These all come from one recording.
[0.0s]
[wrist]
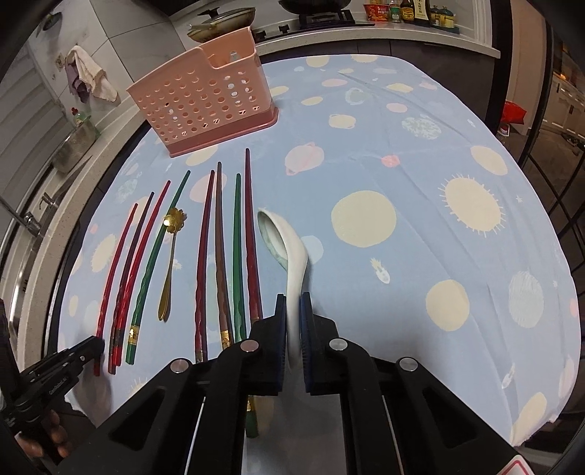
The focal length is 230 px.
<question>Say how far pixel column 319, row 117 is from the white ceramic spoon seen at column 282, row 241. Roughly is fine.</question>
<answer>The distance is about 20 cm.</answer>
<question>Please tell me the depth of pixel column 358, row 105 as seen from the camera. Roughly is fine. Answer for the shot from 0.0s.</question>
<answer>26 cm.</answer>
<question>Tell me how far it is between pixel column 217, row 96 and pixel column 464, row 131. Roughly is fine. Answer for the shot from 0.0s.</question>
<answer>roughly 32 cm</answer>
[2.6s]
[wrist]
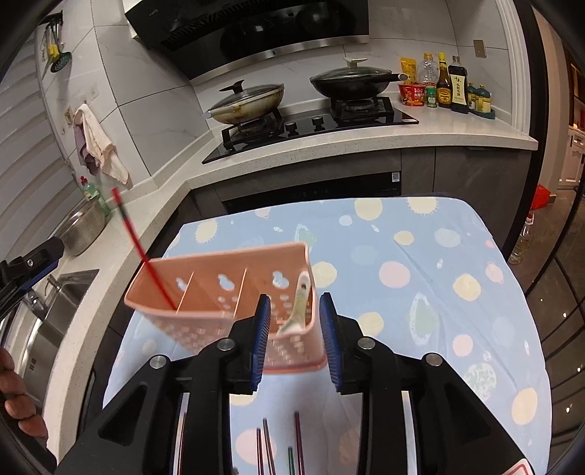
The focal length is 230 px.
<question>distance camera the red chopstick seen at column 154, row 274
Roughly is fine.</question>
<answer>I'd estimate 22 cm.</answer>
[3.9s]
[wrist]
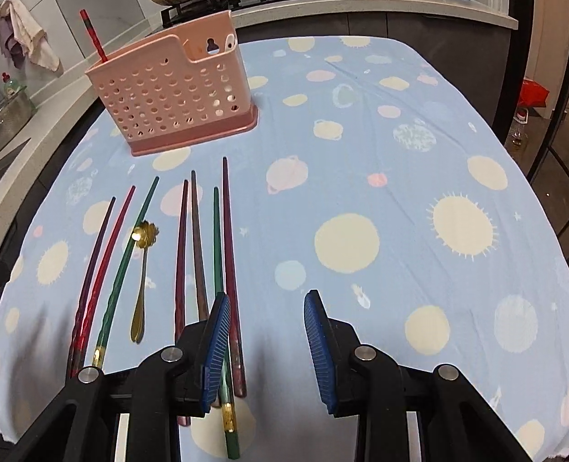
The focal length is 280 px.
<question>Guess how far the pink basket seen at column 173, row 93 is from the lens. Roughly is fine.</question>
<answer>Close to 28 cm.</answer>
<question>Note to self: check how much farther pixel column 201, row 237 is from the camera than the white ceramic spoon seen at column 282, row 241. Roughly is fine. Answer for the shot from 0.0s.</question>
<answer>Something like 4 cm.</answer>
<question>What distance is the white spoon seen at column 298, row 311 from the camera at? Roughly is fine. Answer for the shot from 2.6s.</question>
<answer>Estimated at 19 cm.</answer>
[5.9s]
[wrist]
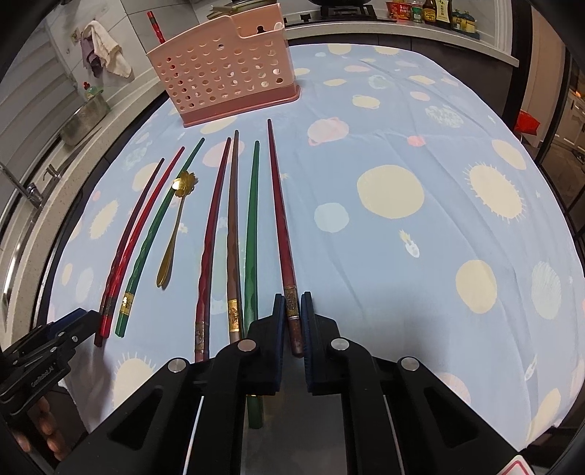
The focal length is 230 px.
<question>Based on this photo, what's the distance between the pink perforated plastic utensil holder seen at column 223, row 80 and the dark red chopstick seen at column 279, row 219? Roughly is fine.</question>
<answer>Around 22 cm, point to point.</answer>
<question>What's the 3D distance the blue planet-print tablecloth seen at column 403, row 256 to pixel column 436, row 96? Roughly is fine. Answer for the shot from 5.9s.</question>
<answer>Around 27 cm.</answer>
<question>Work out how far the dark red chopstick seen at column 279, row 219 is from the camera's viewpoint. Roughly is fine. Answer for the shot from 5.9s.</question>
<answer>Close to 16 cm.</answer>
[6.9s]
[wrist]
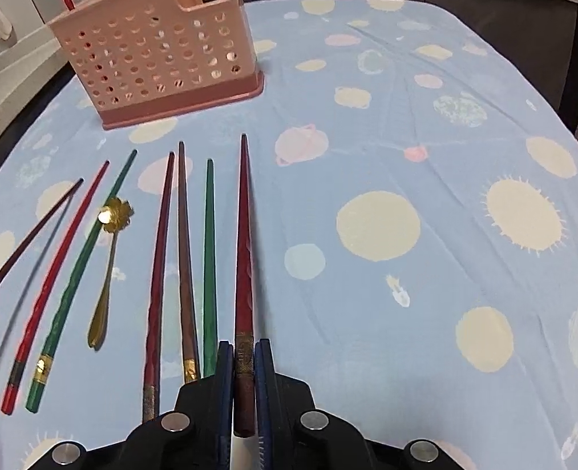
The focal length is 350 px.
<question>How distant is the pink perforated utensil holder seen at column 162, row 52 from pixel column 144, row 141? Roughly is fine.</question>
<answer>approx 9 cm</answer>
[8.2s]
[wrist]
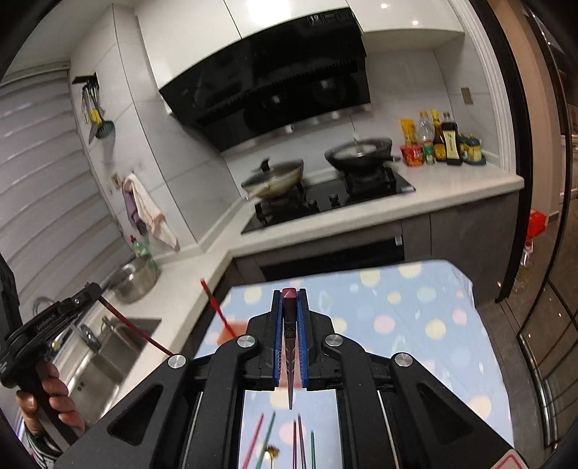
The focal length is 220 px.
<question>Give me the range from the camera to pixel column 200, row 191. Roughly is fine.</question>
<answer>The depth is 101 cm.</answer>
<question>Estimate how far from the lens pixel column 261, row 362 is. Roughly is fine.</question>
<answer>7 cm, roughly.</answer>
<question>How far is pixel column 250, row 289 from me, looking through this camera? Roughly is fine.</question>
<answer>Approximately 67 cm.</answer>
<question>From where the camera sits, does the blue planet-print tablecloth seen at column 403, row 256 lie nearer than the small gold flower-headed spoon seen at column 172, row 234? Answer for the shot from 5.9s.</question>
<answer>Yes.</answer>
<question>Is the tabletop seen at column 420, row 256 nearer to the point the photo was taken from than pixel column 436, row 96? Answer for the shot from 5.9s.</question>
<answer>Yes.</answer>
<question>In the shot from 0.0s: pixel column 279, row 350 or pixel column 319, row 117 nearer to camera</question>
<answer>Pretty sure it's pixel column 279, row 350.</answer>
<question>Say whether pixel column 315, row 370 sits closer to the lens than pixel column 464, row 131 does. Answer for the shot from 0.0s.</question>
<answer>Yes.</answer>
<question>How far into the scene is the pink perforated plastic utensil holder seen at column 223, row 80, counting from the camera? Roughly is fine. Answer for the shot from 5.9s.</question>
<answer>Somewhere near 23 cm.</answer>
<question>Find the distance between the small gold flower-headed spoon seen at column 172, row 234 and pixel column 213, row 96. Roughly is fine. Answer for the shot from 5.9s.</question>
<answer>Approximately 21 cm.</answer>
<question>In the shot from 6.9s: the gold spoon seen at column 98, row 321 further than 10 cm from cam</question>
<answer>Yes.</answer>
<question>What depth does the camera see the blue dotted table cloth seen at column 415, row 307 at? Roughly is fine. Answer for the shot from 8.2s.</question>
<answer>I'd say 43 cm.</answer>
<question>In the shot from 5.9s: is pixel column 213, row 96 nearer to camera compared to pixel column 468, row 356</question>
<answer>No.</answer>
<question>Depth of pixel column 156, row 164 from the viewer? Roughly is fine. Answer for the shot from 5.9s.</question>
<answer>About 25 cm.</answer>
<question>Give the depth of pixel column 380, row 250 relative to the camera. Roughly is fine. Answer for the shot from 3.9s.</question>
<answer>Looks like 21 cm.</answer>
